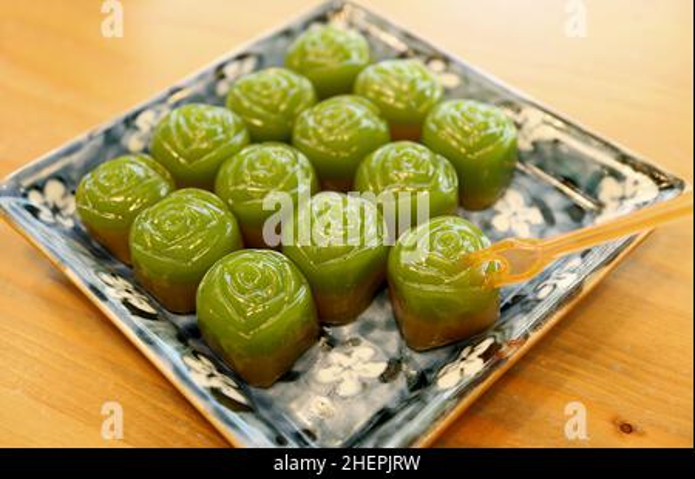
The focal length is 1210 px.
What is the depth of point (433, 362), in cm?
38.4
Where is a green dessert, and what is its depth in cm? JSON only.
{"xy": [257, 314], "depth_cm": 36.7}
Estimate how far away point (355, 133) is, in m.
0.420
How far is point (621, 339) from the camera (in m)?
0.396
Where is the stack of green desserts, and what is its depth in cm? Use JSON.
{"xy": [311, 204], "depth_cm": 39.5}
